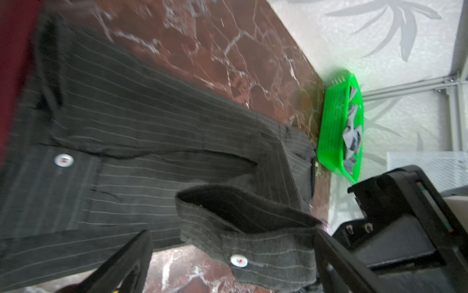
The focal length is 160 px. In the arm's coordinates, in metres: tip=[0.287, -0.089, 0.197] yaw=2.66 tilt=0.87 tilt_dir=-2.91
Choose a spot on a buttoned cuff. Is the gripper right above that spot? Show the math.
Buttoned cuff: at (254, 234)
Going straight down, the gripper lands at: (223, 236)
Offset right in the picture ≈ 0.014 m
Offset up in the picture ≈ 0.001 m
Picture right, in the arm's axes = (cos(yaw), sin(yaw)) = (cos(2.66), sin(2.66)) = (-0.886, 0.463)
Picture up, in the arm's axes = (-sin(yaw), cos(yaw)) = (-0.463, -0.886)
Move = offset right × picture right + offset up × picture up = 0.014 × (-0.886, 0.463) + 0.001 × (-0.463, -0.886) = (-0.013, 0.006) m
Goal = tip + move = (0.287, -0.089) + (-0.013, 0.006) = (0.274, -0.083) m
Length of the move = √((-0.013)² + 0.006²) = 0.014 m
Lined up (within 0.02 m)? 0.014 < 0.02, so yes
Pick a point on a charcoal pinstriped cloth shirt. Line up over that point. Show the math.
Charcoal pinstriped cloth shirt: at (187, 168)
Going straight down, the gripper lands at: (223, 236)
Offset right in the picture ≈ 0.064 m (measured parallel to the ground, though from here the point appears left of the landing spot)
Offset up in the picture ≈ 0.027 m
Picture right, in the arm's axes = (cos(yaw), sin(yaw)) = (cos(2.66), sin(2.66)) = (-0.886, 0.463)
Picture up, in the arm's axes = (-sin(yaw), cos(yaw)) = (-0.463, -0.886)
Move = offset right × picture right + offset up × picture up = 0.064 × (-0.886, 0.463) + 0.027 × (-0.463, -0.886) = (-0.069, 0.006) m
Goal = tip + move = (0.287, -0.089) + (-0.069, 0.006) = (0.218, -0.083) m
Length of the move = √((-0.069)² + 0.006²) = 0.069 m
Lined up to begin with (within 0.02 m)? 0.069 ≥ 0.02, so no
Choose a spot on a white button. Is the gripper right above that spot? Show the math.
White button: at (64, 160)
Going straight down, the gripper lands at: (223, 236)
Offset right in the picture ≈ -0.077 m
Offset up in the picture ≈ 0.041 m
Picture right, in the arm's axes = (cos(yaw), sin(yaw)) = (cos(2.66), sin(2.66)) = (-0.886, 0.463)
Picture up, in the arm's axes = (-sin(yaw), cos(yaw)) = (-0.463, -0.886)
Move = offset right × picture right + offset up × picture up = -0.077 × (-0.886, 0.463) + 0.041 × (-0.463, -0.886) = (0.049, -0.072) m
Goal = tip + move = (0.287, -0.089) + (0.049, -0.072) = (0.336, -0.161) m
Length of the move = √(0.049² + (-0.072)²) = 0.087 m
Lined up (within 0.02 m)? 0.087 ≥ 0.02, so no
